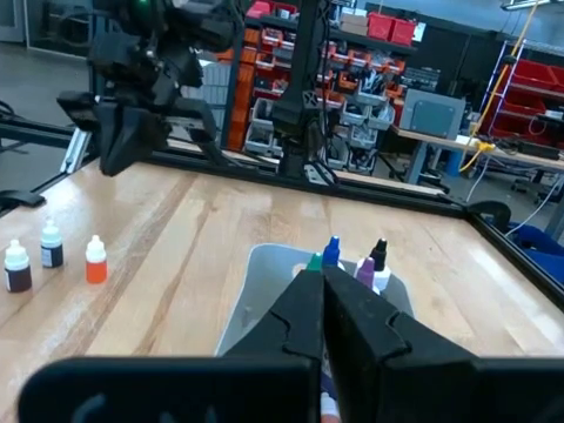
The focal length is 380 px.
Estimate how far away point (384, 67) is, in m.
2.084
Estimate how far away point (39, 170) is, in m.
2.512
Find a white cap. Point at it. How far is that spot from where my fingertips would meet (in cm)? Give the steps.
Where the fingertips would meet: pixel (321, 278), depth ≈ 10.9 cm
White cap: pixel (17, 257), depth ≈ 33.2 cm
Forward = object depth − fingertip depth = 33.2 − 10.9 = 22.3 cm
Right of the fingertips ≈ -24.6 cm
Down from the fingertips ≈ 2.0 cm
Straight-line distance = √(forward² + right² + down²) = √(22.3² + (-24.6)² + 2.0²) = 33.3 cm
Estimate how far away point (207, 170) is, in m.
0.713
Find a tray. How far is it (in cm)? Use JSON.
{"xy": [275, 259], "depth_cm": 34.3}
